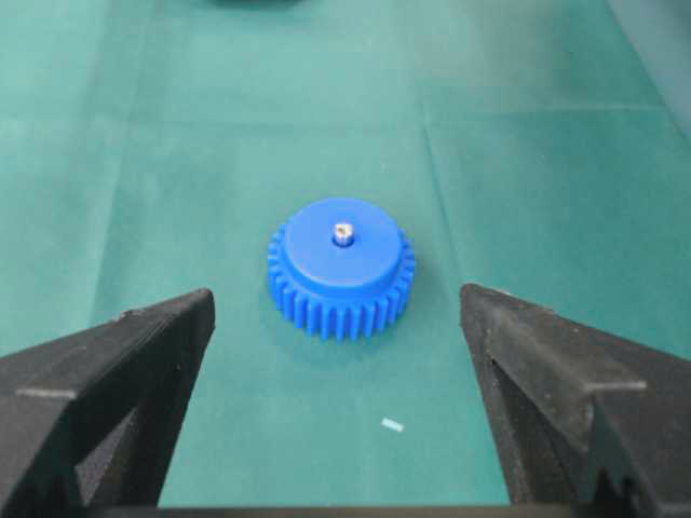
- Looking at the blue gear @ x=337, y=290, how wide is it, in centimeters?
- Something like 8.9 cm.
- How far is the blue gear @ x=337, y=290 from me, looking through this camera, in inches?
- That's 15.8 in.
